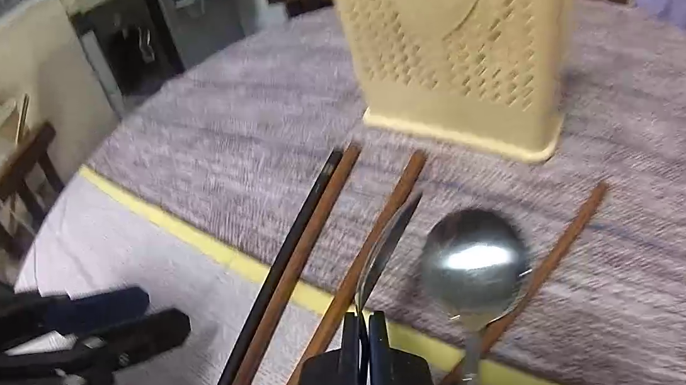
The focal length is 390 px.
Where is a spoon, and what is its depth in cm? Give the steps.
Location: (474, 258)
Opposite edges: (422, 280), (503, 315)
Size in the image = √((503 - 422)² + (315 - 280)²) = 88 px
Real size ≈ 3.5 cm
Distance = focal length · real size / size in the image = 390 · 3.5 / 88 = 15.5 cm
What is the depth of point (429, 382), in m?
0.088
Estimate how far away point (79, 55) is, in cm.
81.0
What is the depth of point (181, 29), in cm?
78.2
